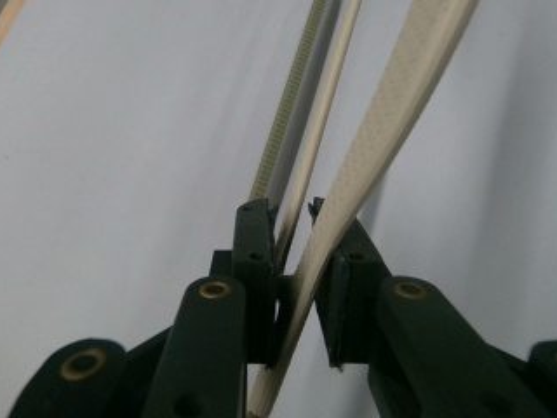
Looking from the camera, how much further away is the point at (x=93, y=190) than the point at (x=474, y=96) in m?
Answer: 0.063 meters
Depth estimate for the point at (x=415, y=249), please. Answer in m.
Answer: 0.139 meters
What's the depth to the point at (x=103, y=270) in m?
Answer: 0.190 meters
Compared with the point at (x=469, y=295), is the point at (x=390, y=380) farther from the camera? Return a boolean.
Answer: false
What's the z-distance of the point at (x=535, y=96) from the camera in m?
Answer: 0.143 meters
